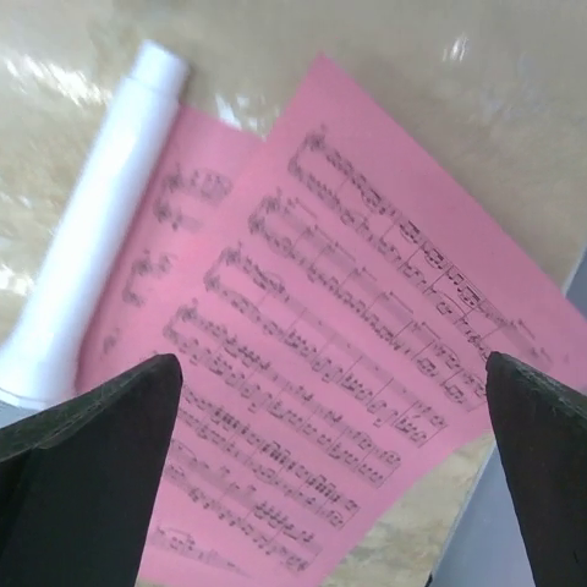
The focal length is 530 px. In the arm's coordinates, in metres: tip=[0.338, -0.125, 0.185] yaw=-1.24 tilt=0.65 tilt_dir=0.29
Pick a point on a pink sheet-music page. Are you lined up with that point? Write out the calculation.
Pink sheet-music page: pixel (349, 287)
Spot straight below the gripper: (323, 295)
Error right in the image ~ 0.016 m
Error up in the image ~ 0.004 m
Image right, in the arm's axes = (cos(yaw), sin(yaw)) = (cos(-1.24), sin(-1.24)) = (0.325, -0.946)
Image up, in the arm's axes = (-sin(yaw), cos(yaw)) = (0.946, 0.325)
Move = error right * image right + error up * image up = 0.016 * (0.325, -0.946) + 0.004 * (0.946, 0.325) = (0.009, -0.014) m
New position = tip + move = (0.338, -0.125) + (0.009, -0.014) = (0.347, -0.139) m
Distance to move = sqrt(0.009**2 + (-0.014)**2) = 0.017 m
Lined up (within 0.02 m)? 0.017 < 0.02, so yes
